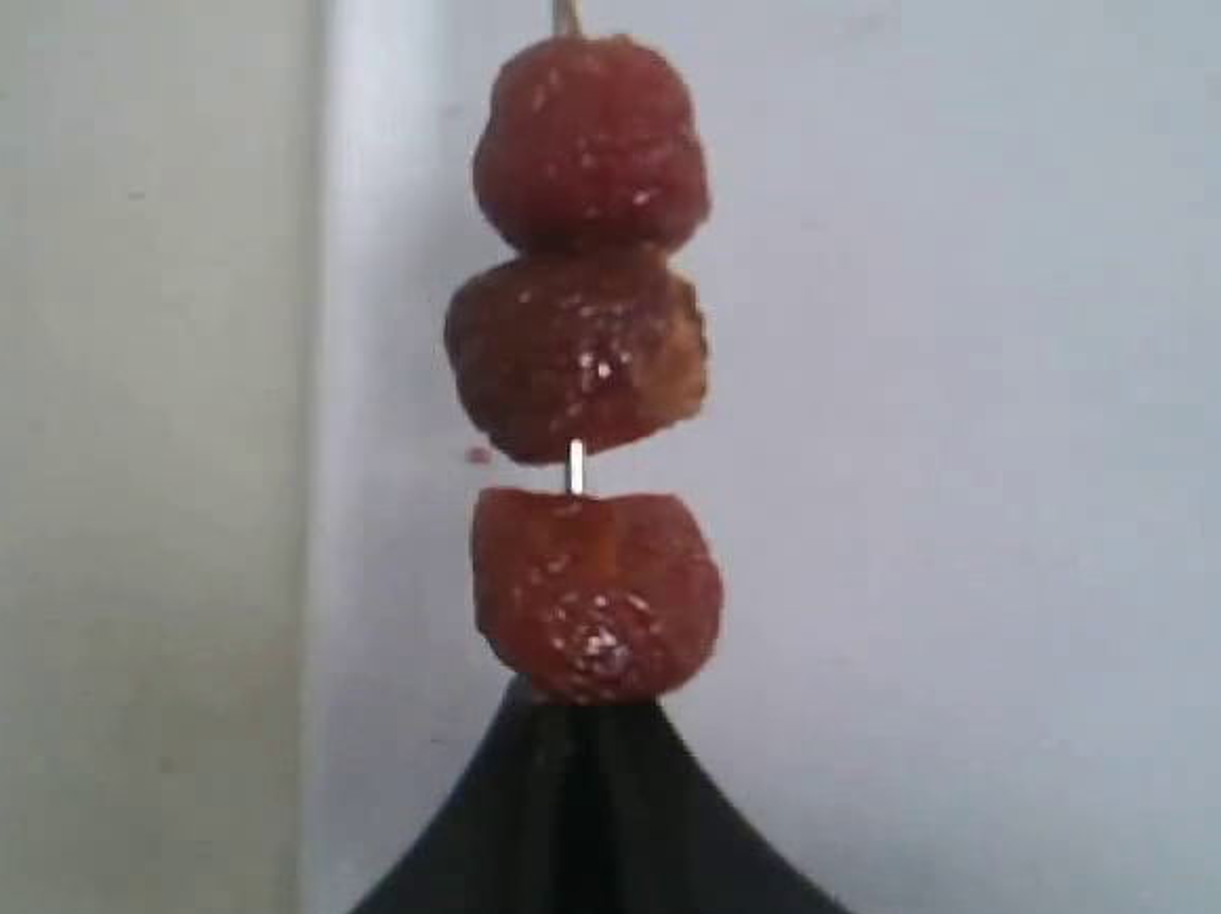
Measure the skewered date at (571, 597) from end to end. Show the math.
Physical size ≈ 2.5 cm
Opposite edges: (476, 594), (721, 602)
Size in the image = √((721 − 476)² + (602 − 594)²) = 245 px
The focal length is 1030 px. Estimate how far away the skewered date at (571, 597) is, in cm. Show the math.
Depth = focal length × physical size / size in the image = 1030 × 2.5 / 245 = 10.5 cm
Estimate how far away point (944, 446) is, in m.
0.130
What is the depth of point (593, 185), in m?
0.105
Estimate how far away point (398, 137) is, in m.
0.185
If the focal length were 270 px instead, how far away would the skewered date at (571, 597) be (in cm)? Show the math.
Depth = focal length × physical size / size in the image = 270 × 2.5 / 245 = 2.8 cm
